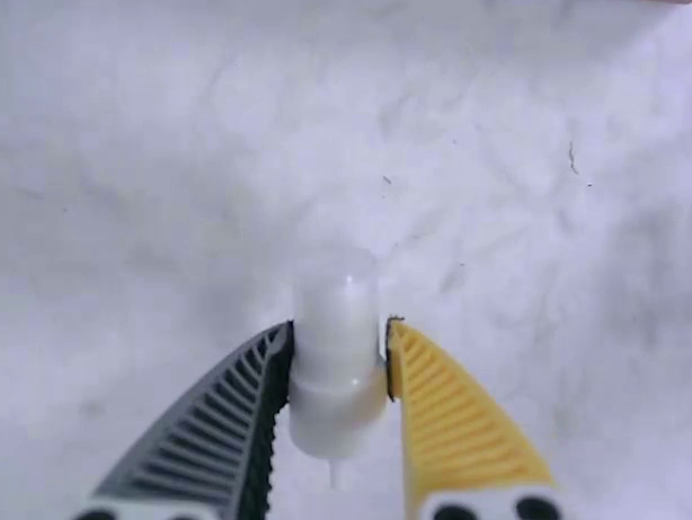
In camera coordinates, the point at (182, 310) has a depth of 16 centimeters.
Along the camera's viewing axis, the point at (283, 369) is 13 centimeters out.
Checking the point at (471, 202) against the point at (416, 411), the one with less depth is the point at (416, 411).
The estimated depth of the point at (618, 317) from the camera is 18 centimeters.
In camera coordinates, the point at (670, 211) has a depth of 18 centimeters.
As far as I can tell, the point at (552, 11) is 16 centimeters from the camera.
The direct distance between the point at (618, 317) and the point at (416, 411) works out to 12 centimeters.
